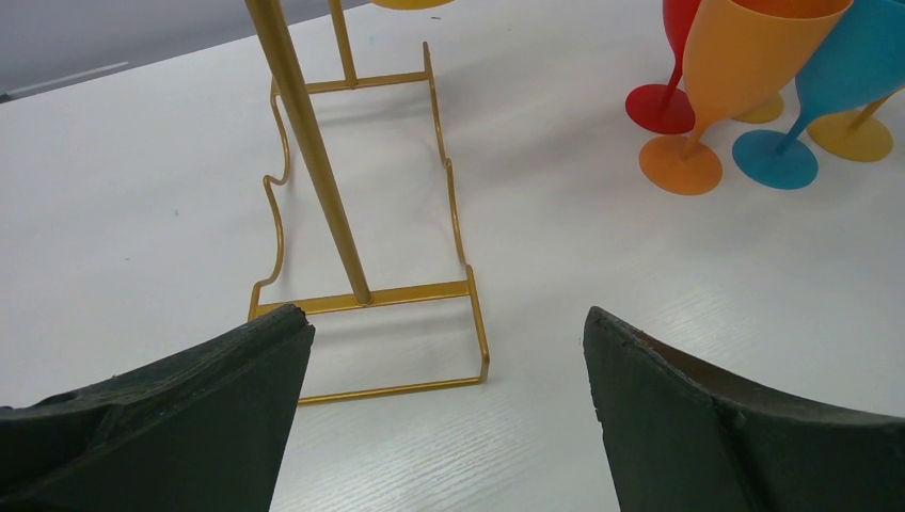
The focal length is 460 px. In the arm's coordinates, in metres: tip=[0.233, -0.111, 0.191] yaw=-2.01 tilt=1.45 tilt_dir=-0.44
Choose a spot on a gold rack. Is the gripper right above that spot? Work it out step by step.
Gold rack: at (290, 88)
Where the gripper would land: (461, 436)
Error right in the picture: about -0.056 m
Error up in the picture: about 0.077 m
Picture right, in the arm's axes = (cos(yaw), sin(yaw)) = (cos(-2.01), sin(-2.01)) = (-0.425, -0.905)
Picture up, in the arm's axes = (-sin(yaw), cos(yaw)) = (0.905, -0.425)
Move = error right * picture right + error up * picture up = -0.056 * (-0.425, -0.905) + 0.077 * (0.905, -0.425) = (0.093, 0.018) m
Target = tip + move = (0.233, -0.111) + (0.093, 0.018) = (0.326, -0.093) m
Length of the move = sqrt(0.093^2 + 0.018^2) = 0.095 m
Lined up (within 0.02 m)? 0.095 >= 0.02, so no
